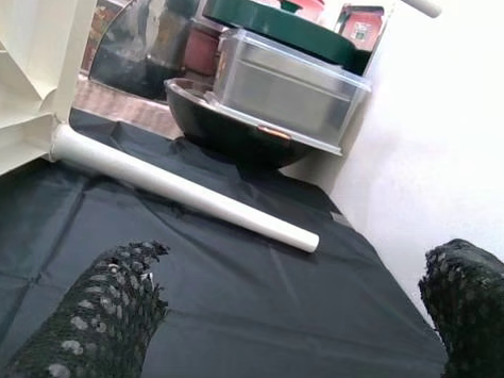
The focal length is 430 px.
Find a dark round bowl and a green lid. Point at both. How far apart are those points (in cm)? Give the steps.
Dark round bowl: pixel (258, 147), depth: about 85.8 cm
Green lid: pixel (228, 10), depth: about 80.2 cm
Difference in the image plane: about 25.3 cm
Depth difference = 85.8 - 80.2 = 5.6 cm
Distance = sqrt(difference in the image plane^2 + depth difference^2) = sqrt(25.3^2 + 5.6^2) = 25.9 cm
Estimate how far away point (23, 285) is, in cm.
31.9
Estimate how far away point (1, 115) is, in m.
0.370
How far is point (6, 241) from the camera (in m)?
0.359
